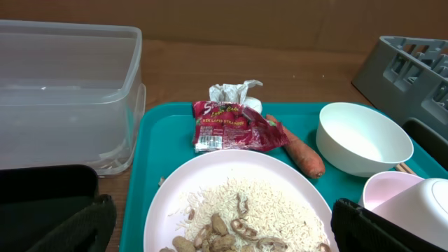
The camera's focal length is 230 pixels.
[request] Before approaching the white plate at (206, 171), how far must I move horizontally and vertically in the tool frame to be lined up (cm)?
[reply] left 2.2 centimetres, then down 9.1 centimetres
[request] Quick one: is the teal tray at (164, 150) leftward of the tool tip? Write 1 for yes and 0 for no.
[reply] 1
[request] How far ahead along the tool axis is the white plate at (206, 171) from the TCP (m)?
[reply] 0.145 metres
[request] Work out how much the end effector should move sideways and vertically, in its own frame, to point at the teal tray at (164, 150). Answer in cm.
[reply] left 8.0 centimetres, then down 8.8 centimetres
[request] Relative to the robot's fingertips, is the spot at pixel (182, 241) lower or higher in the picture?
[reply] lower
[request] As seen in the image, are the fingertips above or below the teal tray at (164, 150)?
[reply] below
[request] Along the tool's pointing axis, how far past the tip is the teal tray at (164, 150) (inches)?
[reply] 7.2 inches
